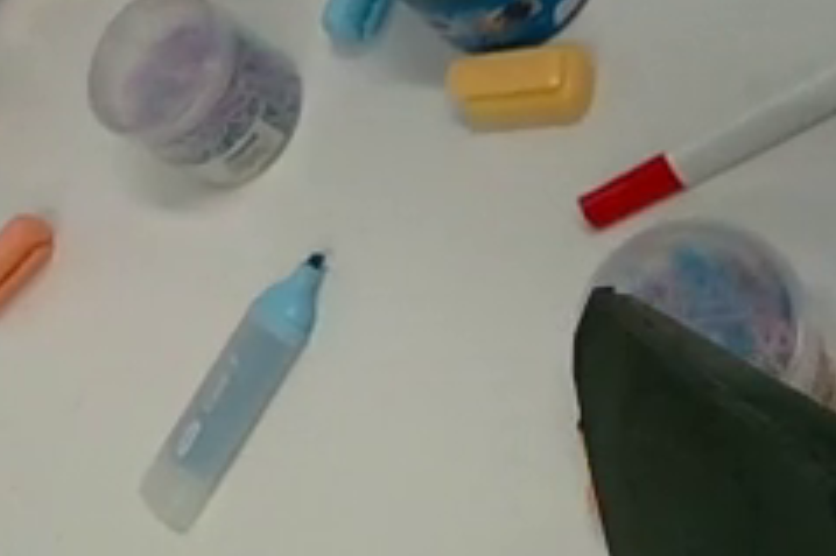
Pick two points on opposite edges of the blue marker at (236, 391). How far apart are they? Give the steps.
True size ≈ 10.5 cm
Edges: (159, 516), (319, 257)
Apparent size = √((319 - 159)² + (516 - 257)²) = 304 px
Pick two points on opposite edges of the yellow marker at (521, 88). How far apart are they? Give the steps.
True size ≈ 4.4 cm
Edges: (453, 96), (592, 80)
Apparent size = √((592 - 453)² + (96 - 80)²) = 140 px
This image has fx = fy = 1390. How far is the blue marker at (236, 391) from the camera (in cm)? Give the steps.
Distance = focal length × true size / apparent size = 1390 × 10.5 / 304 = 48.0 cm
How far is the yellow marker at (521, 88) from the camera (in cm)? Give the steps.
Distance = focal length × true size / apparent size = 1390 × 4.4 / 140 = 43.7 cm
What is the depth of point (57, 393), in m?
0.53
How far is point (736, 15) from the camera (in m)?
0.42
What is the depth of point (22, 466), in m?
0.52
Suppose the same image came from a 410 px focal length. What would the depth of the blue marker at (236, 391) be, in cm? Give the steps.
Distance = focal length × true size / apparent size = 410 × 10.5 / 304 = 14.2 cm
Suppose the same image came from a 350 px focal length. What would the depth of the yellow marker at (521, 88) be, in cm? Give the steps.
Distance = focal length × true size / apparent size = 350 × 4.4 / 140 = 11.0 cm
